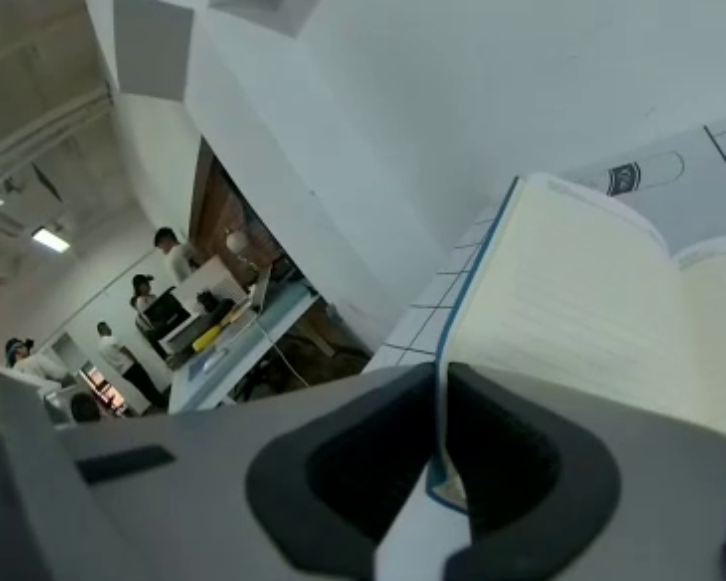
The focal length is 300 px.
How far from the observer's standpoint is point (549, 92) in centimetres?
33.1

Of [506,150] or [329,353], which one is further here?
[329,353]

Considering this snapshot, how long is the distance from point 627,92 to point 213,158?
1546 mm

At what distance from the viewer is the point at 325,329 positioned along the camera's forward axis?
2.104 m

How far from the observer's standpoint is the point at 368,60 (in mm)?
502

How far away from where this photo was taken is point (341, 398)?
8.9cm

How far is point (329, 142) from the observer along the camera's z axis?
2.050 feet

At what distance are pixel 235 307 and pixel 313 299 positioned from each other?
0.633 meters

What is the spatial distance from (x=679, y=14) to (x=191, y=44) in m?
0.974

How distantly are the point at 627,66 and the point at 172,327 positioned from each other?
2.407 metres

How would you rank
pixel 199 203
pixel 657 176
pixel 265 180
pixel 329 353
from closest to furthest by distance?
pixel 657 176 < pixel 265 180 < pixel 199 203 < pixel 329 353

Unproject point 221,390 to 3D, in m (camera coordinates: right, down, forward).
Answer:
(-0.445, 0.322, 0.958)

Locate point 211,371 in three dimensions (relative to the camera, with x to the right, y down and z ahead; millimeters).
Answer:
(-482, 265, 972)

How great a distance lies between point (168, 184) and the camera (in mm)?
1970

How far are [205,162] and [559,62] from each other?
1453 mm

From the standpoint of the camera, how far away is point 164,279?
102.45 inches

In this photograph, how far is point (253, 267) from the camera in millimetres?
1878

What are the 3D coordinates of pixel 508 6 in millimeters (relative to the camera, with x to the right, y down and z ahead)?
(193, -408, 276)

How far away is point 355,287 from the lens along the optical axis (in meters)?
0.795

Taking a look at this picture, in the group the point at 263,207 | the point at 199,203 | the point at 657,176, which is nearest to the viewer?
the point at 657,176

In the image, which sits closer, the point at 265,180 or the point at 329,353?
the point at 265,180

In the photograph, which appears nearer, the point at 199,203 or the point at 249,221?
the point at 249,221

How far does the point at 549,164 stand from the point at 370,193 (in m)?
0.400
